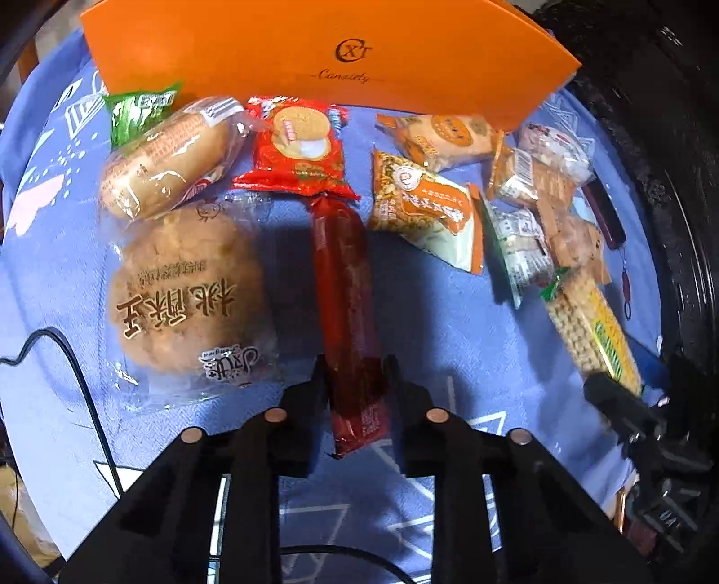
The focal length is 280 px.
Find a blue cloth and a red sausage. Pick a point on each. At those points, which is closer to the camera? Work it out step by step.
Blue cloth: pixel (450, 315), depth ≈ 14.9 cm
Red sausage: pixel (346, 288), depth ≈ 11.4 cm
Comparison: 11.4 < 14.9
Closer: red sausage
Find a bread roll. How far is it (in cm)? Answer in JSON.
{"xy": [166, 157], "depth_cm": 8.4}
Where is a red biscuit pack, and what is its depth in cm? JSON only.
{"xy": [297, 148], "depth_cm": 12.3}
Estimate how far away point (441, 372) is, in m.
0.14
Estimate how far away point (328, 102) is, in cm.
16.0
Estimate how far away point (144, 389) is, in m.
0.10
